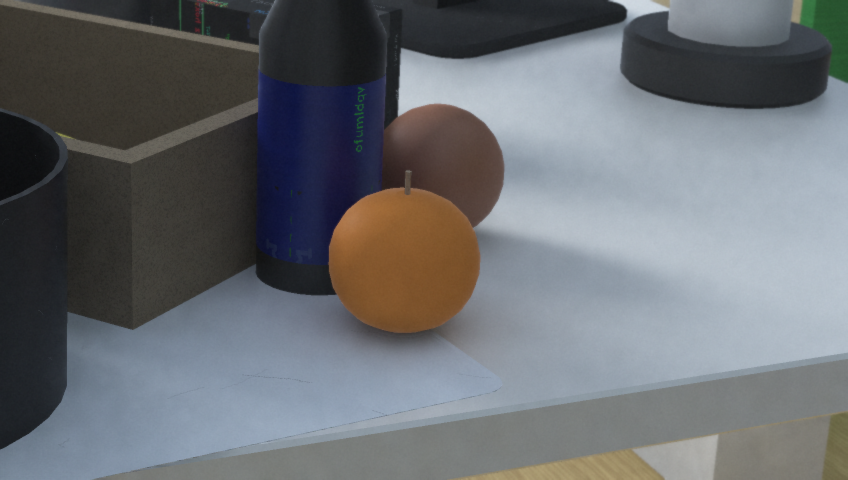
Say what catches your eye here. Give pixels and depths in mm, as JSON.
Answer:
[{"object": "ball", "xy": [445, 157], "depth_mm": 830}]

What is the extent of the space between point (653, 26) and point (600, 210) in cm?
29.4

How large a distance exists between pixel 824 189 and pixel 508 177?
178 millimetres

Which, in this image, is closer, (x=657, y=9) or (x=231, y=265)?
(x=231, y=265)

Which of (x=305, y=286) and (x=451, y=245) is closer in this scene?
(x=451, y=245)

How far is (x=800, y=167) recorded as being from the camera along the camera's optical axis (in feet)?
3.311

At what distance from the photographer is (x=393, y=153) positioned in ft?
2.750

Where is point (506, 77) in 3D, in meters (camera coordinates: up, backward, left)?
(0.110, -1.169, -0.056)

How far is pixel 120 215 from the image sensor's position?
0.728 m

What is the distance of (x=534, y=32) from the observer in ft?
4.125

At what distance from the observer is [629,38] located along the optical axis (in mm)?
1158

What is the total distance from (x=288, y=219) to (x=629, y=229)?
0.666 ft

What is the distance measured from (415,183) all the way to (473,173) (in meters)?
0.028

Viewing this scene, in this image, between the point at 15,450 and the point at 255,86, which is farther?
the point at 255,86

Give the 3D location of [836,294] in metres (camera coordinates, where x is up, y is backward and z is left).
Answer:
(-0.026, -0.822, -0.196)

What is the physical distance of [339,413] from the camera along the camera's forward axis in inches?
26.65

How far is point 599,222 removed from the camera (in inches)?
35.53

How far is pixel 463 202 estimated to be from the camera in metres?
0.836
